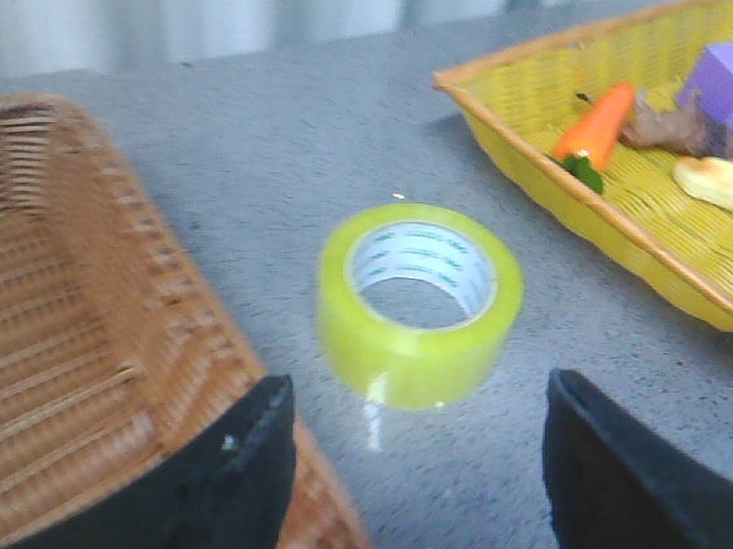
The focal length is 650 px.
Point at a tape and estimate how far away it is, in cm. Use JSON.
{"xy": [398, 364], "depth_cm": 31.3}
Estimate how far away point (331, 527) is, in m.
0.226
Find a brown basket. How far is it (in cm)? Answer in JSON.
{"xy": [112, 323], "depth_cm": 31.8}
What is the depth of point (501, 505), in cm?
31.2
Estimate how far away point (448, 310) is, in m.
0.391
